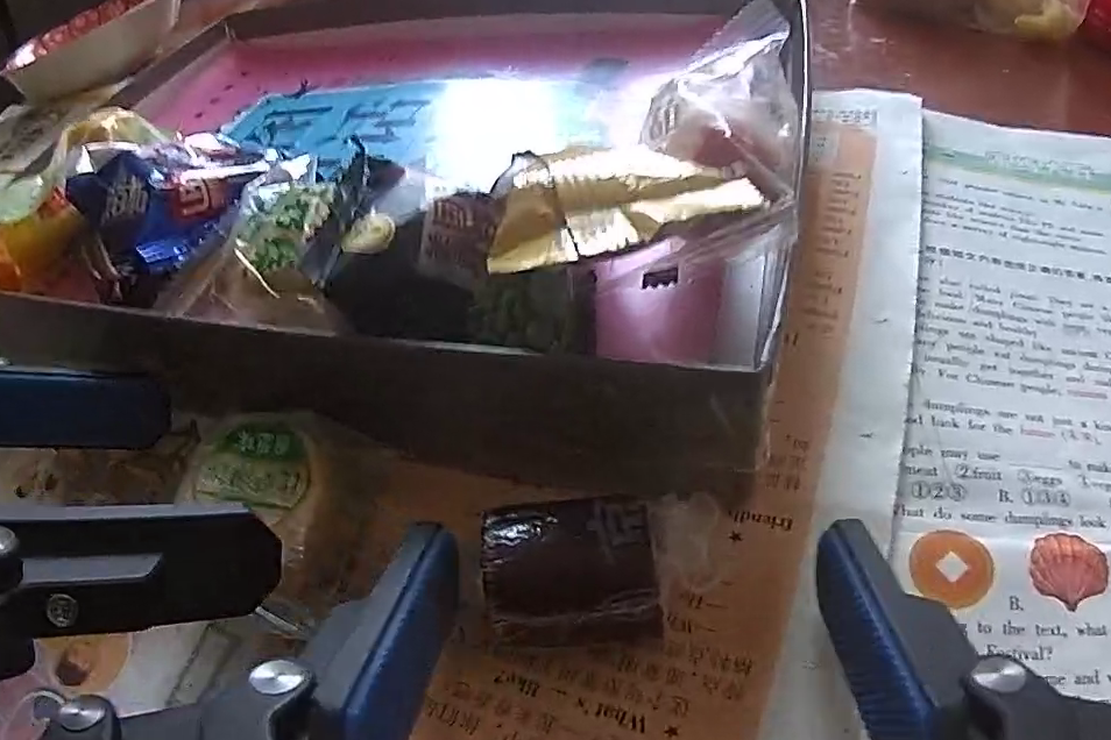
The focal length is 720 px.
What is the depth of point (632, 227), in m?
0.100
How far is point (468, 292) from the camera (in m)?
0.136
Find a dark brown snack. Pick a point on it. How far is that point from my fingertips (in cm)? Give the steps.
Where the fingertips would meet: at (647, 545), depth: about 12.9 cm
Dark brown snack: at (567, 571), depth: about 10.9 cm
Ahead = object depth - fingertip depth = 10.9 - 12.9 = -2.0 cm
Right of the fingertips: about -1.3 cm
Down from the fingertips: about -0.1 cm
Total distance = sqrt(ahead^2 + right^2 + down^2) = sqrt((-2.0)^2 + (-1.3)^2 + (-0.1)^2) = 2.4 cm
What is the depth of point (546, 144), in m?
0.230
